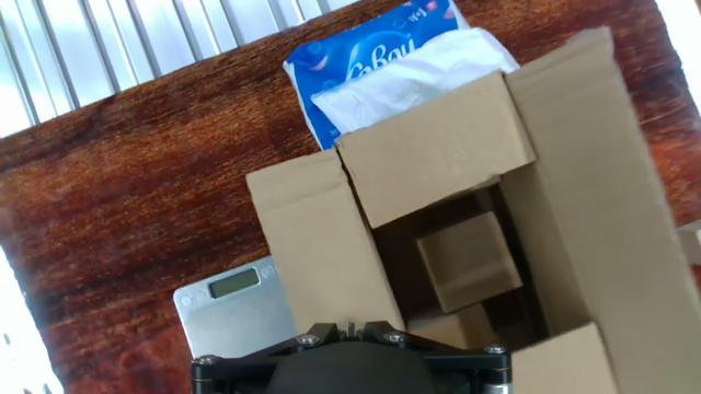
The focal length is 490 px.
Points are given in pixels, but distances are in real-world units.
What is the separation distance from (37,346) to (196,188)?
20.2 cm

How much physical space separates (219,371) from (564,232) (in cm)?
21.9

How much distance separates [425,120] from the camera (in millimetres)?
291

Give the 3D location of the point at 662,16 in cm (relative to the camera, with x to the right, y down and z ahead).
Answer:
(26.3, -16.0, 42.3)

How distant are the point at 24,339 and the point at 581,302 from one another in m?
0.461

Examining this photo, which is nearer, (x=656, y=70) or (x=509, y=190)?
(x=509, y=190)

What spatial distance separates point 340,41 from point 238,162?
5.39 inches

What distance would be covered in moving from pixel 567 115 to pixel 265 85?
264 millimetres

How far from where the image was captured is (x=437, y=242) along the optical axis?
37.0 centimetres

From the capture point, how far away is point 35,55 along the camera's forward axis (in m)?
0.449

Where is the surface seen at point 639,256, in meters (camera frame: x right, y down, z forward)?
(0.148, 0.027, 0.259)

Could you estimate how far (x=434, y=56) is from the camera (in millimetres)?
377

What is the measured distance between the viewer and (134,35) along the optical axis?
0.445 metres

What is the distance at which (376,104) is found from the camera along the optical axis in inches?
15.27

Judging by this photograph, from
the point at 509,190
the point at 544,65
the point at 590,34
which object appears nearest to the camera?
the point at 590,34

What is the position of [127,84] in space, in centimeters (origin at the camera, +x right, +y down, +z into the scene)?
(-20.4, -10.7, 44.5)

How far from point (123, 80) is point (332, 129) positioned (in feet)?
0.666

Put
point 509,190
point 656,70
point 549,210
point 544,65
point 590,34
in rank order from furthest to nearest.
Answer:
point 656,70, point 509,190, point 549,210, point 544,65, point 590,34

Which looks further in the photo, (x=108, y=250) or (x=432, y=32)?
(x=108, y=250)

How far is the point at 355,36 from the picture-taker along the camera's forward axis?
0.394m

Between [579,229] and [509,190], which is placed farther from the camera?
[509,190]

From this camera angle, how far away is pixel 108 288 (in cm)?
44.2

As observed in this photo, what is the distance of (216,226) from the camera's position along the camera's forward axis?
0.438 m
